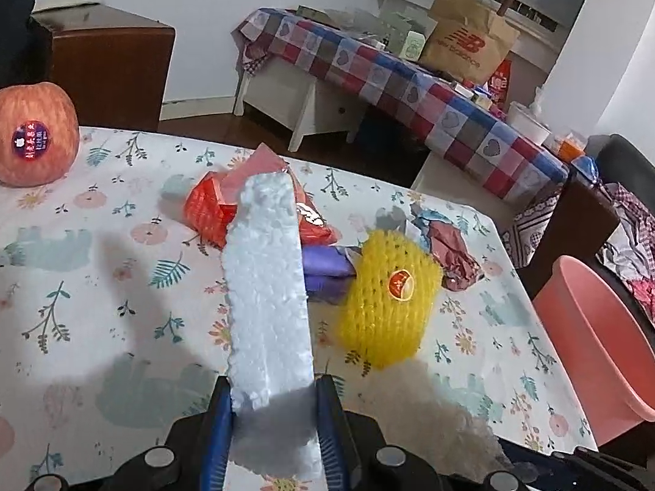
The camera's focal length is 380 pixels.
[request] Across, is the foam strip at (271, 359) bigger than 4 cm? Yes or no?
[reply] No
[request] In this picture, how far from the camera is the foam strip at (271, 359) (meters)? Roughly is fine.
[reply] The camera is 0.12 m from the foam strip at (271, 359).
